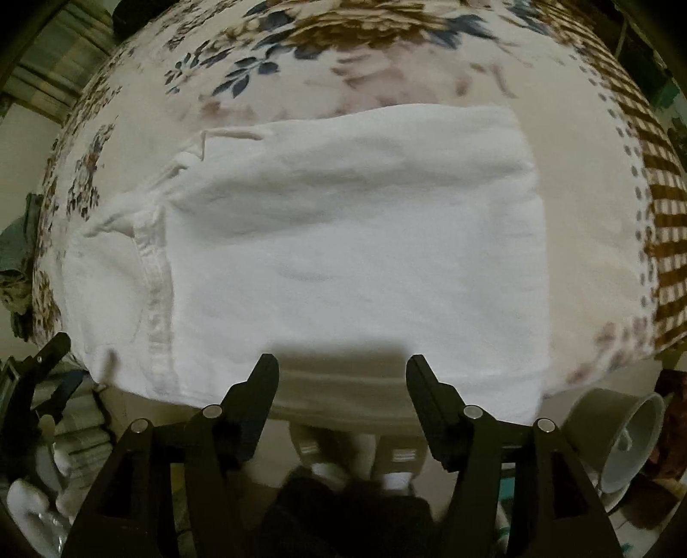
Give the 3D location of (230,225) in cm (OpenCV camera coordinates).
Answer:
(-8.7, -5.3, 18.8)

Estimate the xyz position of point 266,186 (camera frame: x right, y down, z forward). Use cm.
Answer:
(-5.3, -7.5, 16.9)

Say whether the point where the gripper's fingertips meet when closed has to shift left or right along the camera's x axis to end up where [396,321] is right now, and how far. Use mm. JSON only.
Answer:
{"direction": "right", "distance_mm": 33}

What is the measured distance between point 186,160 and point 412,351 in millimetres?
267

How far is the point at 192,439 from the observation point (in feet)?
0.207

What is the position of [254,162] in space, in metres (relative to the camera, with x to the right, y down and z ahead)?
(-0.062, -0.092, 0.164)

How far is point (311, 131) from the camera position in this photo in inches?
5.98

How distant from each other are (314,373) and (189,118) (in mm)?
306

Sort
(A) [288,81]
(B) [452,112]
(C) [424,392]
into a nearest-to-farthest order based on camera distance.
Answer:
1. (C) [424,392]
2. (B) [452,112]
3. (A) [288,81]

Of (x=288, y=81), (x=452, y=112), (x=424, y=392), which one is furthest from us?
(x=288, y=81)

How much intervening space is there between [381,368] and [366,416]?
0.120 ft

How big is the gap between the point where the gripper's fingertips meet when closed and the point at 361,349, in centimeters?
4.3

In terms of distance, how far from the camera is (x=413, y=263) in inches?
6.41

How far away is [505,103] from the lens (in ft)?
0.467

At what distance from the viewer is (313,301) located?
0.587 feet

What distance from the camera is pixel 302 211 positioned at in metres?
0.173

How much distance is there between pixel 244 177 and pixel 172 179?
0.098 m

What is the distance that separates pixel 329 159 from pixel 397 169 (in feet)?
0.143

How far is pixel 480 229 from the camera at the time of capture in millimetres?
150

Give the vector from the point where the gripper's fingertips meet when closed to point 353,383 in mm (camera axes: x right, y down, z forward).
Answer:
(6, 25, 42)

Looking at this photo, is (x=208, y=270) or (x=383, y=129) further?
(x=208, y=270)

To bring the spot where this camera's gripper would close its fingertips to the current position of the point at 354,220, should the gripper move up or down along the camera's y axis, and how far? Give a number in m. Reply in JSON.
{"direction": "up", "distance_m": 0.084}

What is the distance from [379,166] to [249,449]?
0.531 ft

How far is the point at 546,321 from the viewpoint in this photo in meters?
0.139

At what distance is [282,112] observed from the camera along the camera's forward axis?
188 mm

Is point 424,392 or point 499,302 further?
point 499,302
